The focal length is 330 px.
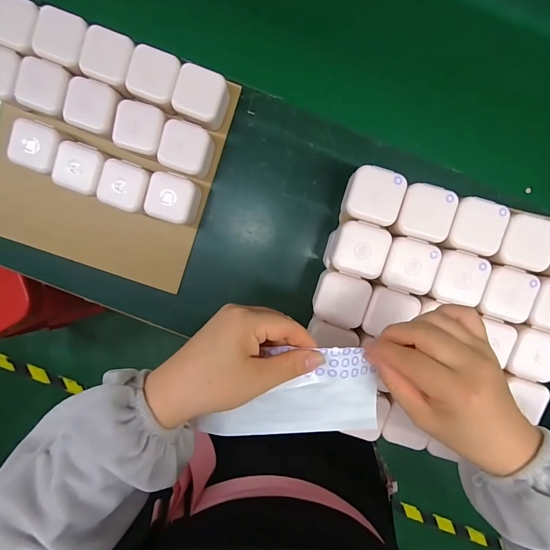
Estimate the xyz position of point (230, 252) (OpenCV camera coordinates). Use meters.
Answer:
(-0.061, -0.031, 0.453)

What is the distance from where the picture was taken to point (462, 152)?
0.425 m

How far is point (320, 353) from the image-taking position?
26.1 centimetres

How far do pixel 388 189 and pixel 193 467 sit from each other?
35.1 cm

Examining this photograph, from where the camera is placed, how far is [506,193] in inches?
16.78

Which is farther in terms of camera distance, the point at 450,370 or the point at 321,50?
the point at 321,50

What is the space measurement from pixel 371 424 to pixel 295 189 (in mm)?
288

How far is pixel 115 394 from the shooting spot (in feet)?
0.695

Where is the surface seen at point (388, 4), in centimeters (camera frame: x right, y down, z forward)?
(14.6, -34.9, 42.8)

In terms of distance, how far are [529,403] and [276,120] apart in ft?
1.448

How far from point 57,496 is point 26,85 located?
41.1 cm

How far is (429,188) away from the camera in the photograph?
340 millimetres

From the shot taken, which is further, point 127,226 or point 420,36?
point 127,226

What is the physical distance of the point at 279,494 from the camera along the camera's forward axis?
35.2 cm

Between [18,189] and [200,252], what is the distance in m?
0.267

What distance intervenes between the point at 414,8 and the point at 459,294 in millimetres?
365

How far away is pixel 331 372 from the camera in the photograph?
0.272m

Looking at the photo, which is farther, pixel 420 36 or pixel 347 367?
pixel 420 36

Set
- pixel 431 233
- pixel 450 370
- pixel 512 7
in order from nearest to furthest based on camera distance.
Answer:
1. pixel 450 370
2. pixel 431 233
3. pixel 512 7

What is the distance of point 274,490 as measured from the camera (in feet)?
1.159

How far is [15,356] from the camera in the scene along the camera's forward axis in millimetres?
1195

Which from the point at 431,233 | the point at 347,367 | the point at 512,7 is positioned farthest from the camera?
the point at 512,7

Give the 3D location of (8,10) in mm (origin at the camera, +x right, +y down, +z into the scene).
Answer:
(-295, -293, 366)
